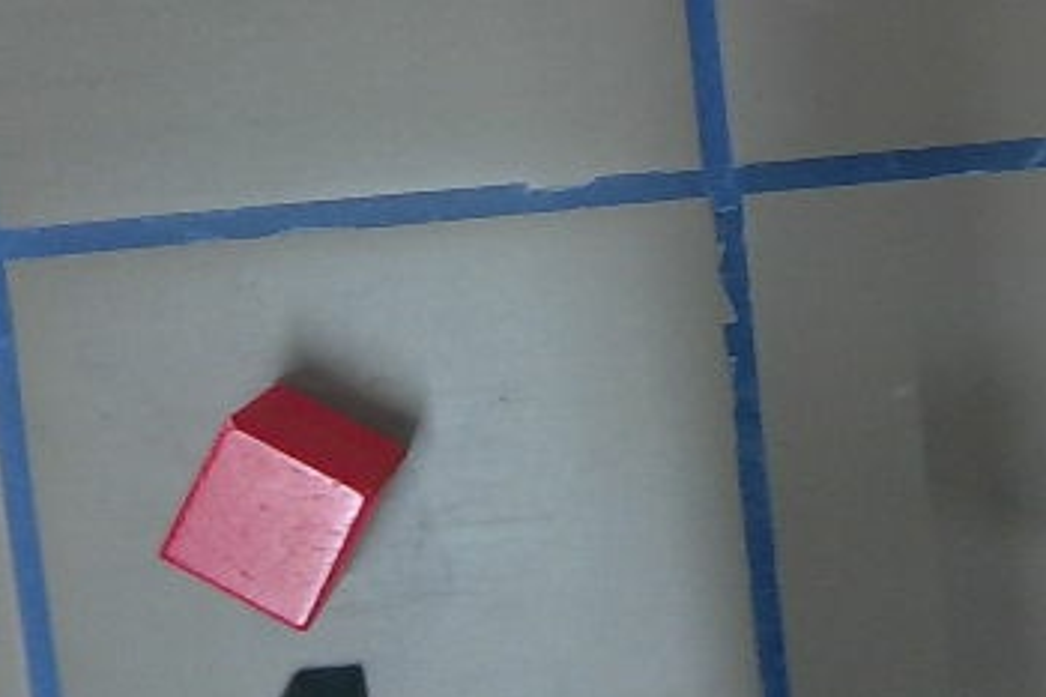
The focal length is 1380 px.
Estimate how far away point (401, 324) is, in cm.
42.8
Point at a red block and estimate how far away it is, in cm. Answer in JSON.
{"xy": [270, 522], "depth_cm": 39.9}
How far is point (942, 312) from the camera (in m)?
0.429
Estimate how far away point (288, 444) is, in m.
0.404
